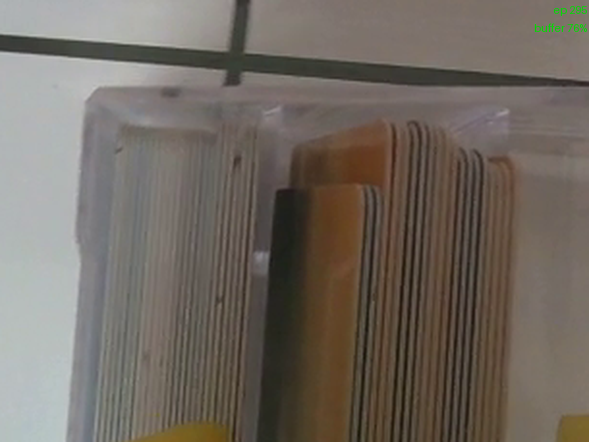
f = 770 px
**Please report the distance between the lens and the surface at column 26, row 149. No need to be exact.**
About 18 cm

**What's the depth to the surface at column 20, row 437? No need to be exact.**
About 18 cm

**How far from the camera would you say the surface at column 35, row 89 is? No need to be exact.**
About 18 cm

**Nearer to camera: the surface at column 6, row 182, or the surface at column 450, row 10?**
The surface at column 450, row 10

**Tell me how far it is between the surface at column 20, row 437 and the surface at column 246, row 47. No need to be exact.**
About 10 cm

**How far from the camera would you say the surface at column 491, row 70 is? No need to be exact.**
About 15 cm

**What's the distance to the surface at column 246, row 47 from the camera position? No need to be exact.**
About 16 cm

